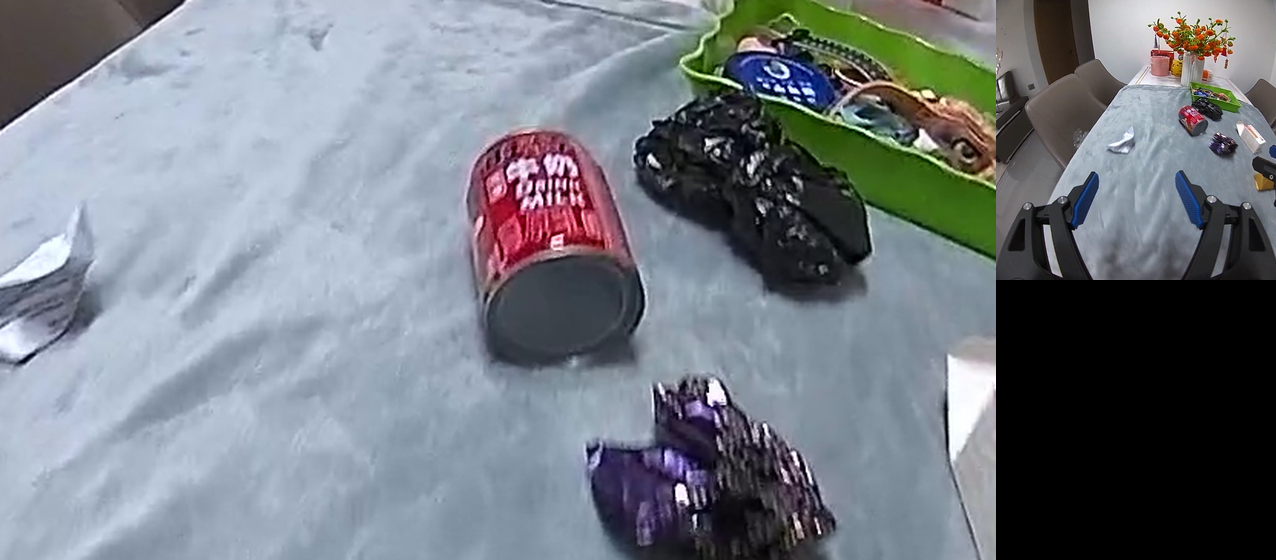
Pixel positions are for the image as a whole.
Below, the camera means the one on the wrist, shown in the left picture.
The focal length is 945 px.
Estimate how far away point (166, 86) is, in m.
0.517
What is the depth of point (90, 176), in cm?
45.7
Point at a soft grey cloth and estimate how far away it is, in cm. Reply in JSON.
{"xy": [264, 333], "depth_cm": 38.3}
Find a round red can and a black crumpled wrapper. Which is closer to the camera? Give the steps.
Round red can: pixel (556, 262), depth: about 34.0 cm
Black crumpled wrapper: pixel (756, 192), depth: about 39.9 cm
Comparison: 34.0 < 39.9
Answer: round red can
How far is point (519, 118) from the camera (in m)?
0.502
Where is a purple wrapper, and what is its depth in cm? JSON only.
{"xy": [705, 479], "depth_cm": 30.2}
